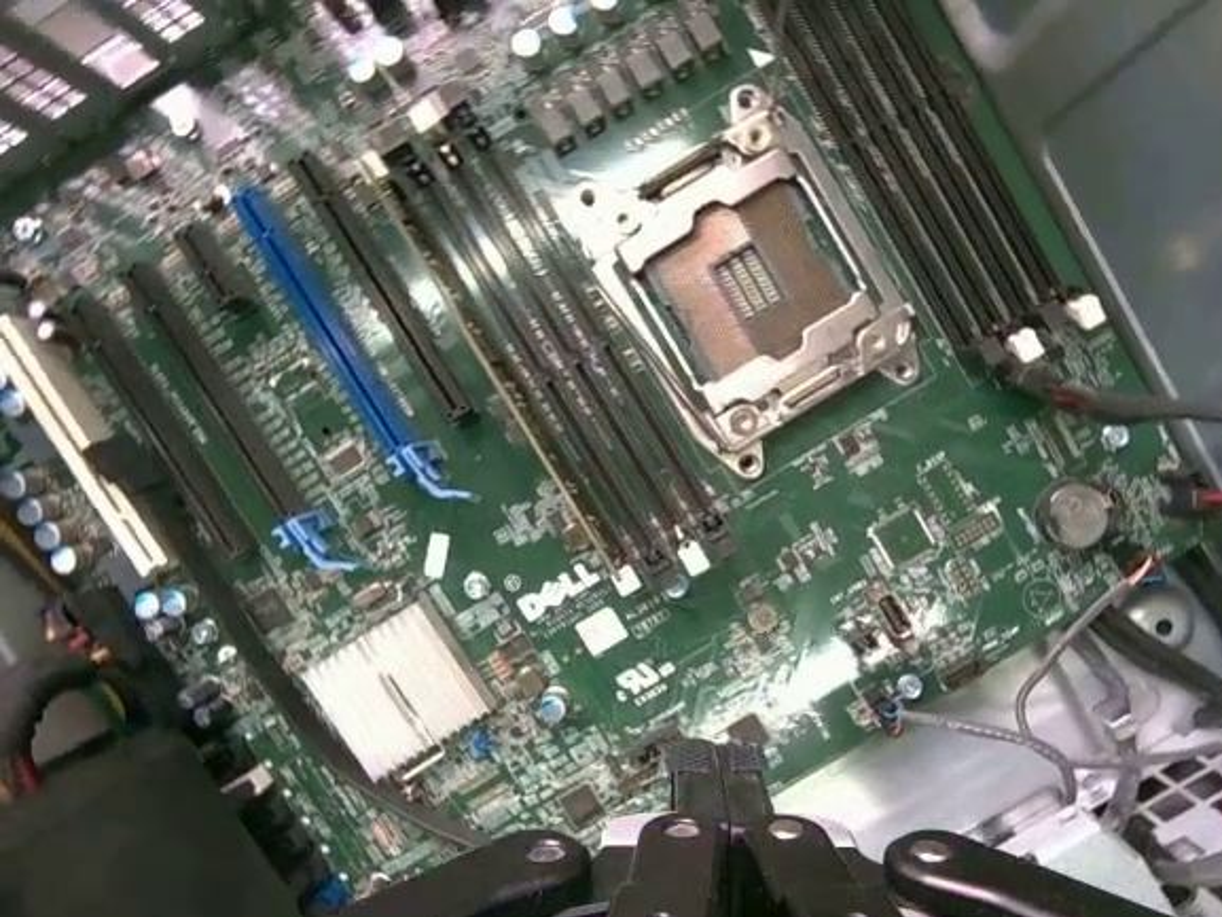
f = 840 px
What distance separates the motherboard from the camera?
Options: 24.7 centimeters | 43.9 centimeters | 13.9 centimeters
24.7 centimeters
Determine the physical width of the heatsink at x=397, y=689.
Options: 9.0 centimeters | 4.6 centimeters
4.6 centimeters
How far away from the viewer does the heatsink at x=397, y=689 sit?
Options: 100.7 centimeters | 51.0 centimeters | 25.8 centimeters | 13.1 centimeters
25.8 centimeters
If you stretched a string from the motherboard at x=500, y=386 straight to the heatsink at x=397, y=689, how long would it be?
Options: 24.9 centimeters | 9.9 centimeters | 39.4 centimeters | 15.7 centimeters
9.9 centimeters
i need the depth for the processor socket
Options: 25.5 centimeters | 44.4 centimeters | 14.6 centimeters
25.5 centimeters
